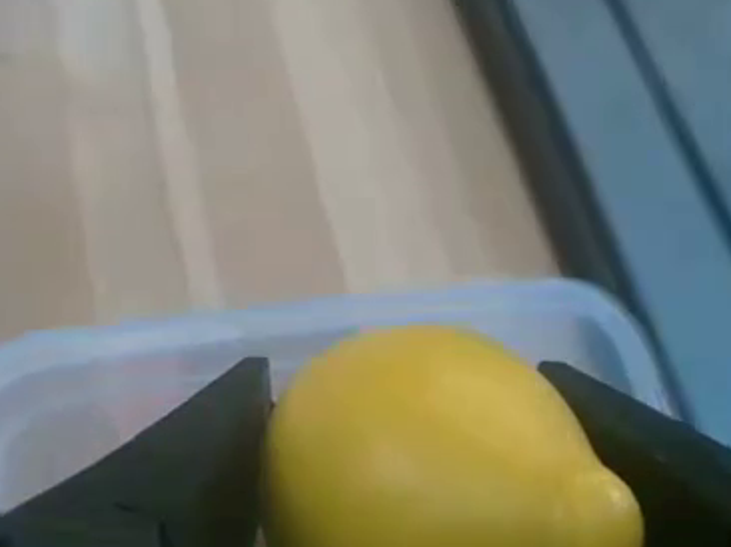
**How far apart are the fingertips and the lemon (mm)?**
36

